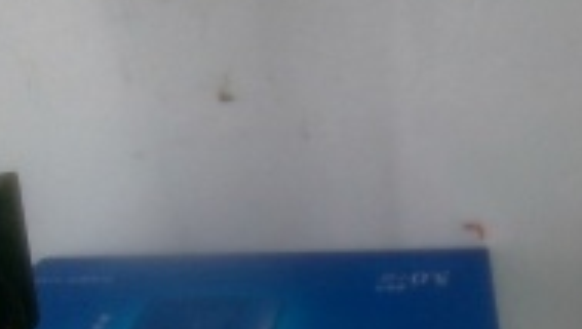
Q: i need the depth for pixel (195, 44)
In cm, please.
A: Approx. 31.3 cm
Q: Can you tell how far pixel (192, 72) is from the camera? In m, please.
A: Approx. 0.319 m
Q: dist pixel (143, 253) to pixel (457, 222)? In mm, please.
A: Approx. 168 mm
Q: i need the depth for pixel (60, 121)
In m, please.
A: Approx. 0.343 m
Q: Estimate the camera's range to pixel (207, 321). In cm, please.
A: Approx. 29.5 cm
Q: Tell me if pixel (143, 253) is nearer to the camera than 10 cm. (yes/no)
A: No
